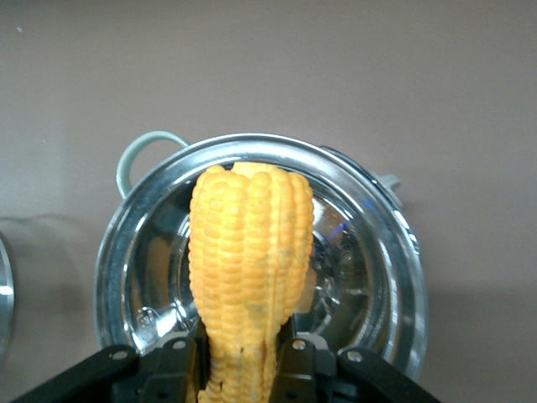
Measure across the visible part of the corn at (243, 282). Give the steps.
Physical size: about 4.4 cm
Edge pixels: (190, 282), (304, 282)
Size in pixels = 304 - 190 = 114 px
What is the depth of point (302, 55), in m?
0.372
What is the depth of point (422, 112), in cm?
33.9
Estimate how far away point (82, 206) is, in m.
0.420
